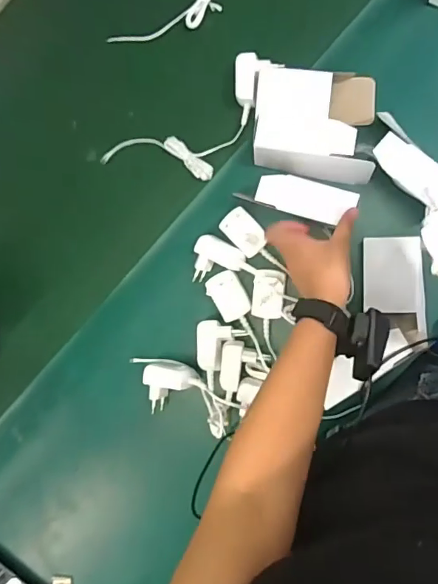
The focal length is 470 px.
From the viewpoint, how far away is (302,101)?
0.55m

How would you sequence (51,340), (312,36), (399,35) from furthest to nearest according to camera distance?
(51,340) → (312,36) → (399,35)

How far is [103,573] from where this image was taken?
699 mm

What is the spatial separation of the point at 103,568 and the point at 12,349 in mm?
333

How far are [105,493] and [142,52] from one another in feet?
2.02

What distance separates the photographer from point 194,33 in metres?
0.62

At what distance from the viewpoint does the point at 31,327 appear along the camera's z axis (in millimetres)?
720

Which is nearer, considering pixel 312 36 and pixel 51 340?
pixel 312 36

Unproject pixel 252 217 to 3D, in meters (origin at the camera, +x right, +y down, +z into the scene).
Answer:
(0.045, -0.097, 0.598)

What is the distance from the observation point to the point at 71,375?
0.68m

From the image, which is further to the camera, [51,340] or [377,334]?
[51,340]

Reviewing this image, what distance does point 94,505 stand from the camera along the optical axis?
71.1 cm

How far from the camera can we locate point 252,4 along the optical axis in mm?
611

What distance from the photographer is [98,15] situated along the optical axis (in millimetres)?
683

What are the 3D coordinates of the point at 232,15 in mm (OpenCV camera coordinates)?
(19, -375, 616)

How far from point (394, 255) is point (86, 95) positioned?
50.1 cm

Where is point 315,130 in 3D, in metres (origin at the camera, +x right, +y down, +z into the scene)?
(0.114, -0.192, 0.540)

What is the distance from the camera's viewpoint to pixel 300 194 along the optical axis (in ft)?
1.78

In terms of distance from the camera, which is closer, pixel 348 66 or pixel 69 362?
pixel 348 66

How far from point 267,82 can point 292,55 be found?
139mm

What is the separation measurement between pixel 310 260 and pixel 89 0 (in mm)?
512

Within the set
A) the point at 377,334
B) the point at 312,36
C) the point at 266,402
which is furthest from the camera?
the point at 312,36

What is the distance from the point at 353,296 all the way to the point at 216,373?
7.80 inches
